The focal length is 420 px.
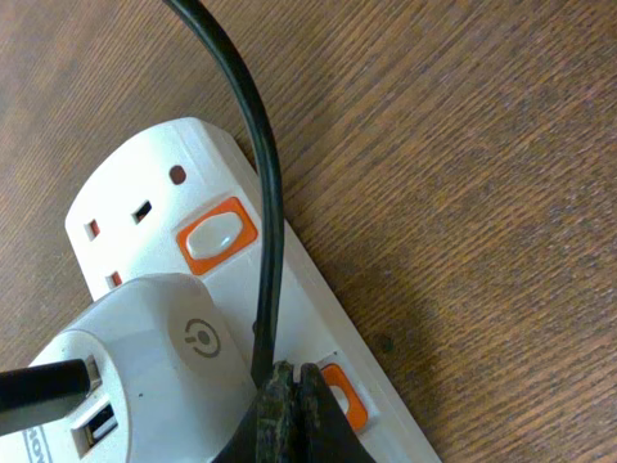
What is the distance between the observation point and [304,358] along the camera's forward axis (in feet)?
0.344

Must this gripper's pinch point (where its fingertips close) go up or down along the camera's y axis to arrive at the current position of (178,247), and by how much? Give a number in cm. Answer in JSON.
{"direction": "up", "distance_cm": 3.0}

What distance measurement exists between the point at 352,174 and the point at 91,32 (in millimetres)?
161

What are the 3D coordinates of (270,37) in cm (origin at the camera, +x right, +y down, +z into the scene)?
(-1.4, -6.9, 14.9)

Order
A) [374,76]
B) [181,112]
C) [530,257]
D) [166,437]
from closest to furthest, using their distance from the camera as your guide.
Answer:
[166,437] < [530,257] < [374,76] < [181,112]

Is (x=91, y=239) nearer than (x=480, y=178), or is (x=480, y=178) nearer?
(x=480, y=178)

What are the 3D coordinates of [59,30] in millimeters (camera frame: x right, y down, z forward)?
(-131, -106, 214)

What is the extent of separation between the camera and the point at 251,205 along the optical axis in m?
0.121

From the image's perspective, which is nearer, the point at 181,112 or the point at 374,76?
the point at 374,76

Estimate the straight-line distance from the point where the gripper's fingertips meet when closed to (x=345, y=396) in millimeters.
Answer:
13

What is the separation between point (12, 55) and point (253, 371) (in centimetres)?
24.8

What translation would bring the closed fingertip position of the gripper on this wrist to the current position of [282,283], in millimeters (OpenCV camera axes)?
(-5, -21, 16)

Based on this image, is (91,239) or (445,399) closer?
(445,399)

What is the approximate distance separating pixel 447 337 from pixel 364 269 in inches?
1.16

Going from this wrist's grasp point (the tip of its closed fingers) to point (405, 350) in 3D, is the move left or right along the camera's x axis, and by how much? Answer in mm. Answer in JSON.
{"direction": "right", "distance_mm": 29}

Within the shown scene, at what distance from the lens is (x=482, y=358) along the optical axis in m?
0.107

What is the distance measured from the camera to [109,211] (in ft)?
0.452

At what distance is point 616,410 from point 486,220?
51 millimetres

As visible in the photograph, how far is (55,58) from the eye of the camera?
21.3 cm

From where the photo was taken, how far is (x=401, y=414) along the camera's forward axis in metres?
0.102

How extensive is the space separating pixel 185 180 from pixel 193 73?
2.45 inches

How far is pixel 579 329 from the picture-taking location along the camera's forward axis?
3.89 inches

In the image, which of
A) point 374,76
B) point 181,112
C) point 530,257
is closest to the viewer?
point 530,257

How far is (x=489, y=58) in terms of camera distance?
0.114m

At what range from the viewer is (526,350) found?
0.103 metres

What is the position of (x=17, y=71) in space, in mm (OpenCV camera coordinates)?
(-164, -90, 229)

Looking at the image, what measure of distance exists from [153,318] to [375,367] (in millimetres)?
59
